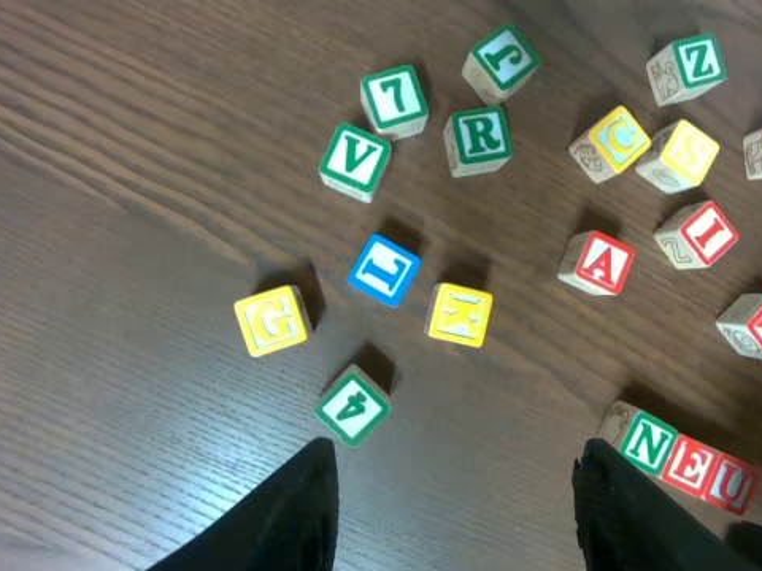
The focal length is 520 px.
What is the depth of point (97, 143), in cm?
27.9
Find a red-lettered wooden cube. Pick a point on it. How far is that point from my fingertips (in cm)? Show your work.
Where the fingertips would meet: at (447, 468), depth ≈ 9.5 cm
Red-lettered wooden cube: at (596, 264), depth ≈ 29.3 cm
Ahead = object depth - fingertip depth = 29.3 - 9.5 = 19.8 cm
Right of the fingertips ≈ 8.2 cm
Down from the fingertips ≈ -4.6 cm
Total distance = sqrt(ahead^2 + right^2 + down^2) = sqrt(19.8^2 + 8.2^2 + (-4.6)^2) = 21.9 cm
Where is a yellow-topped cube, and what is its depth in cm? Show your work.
Location: (673, 167)
Edge pixels: (652, 141), (704, 175)
Span in the image = sqrt((704 - 652)^2 + (175 - 141)^2) = 62 px
True span ≈ 3.6 cm
Distance = focal length * true span / span in the image = 520 * 3.6 / 62 = 30.2 cm
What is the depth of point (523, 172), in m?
0.318
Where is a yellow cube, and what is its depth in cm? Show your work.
Location: (270, 311)
Edge pixels: (241, 331), (303, 310)
Span in the image = sqrt((303 - 241)^2 + (331 - 310)^2) = 65 px
True span ≈ 3.3 cm
Distance = focal length * true span / span in the image = 520 * 3.3 / 65 = 26.4 cm
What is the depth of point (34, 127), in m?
0.275
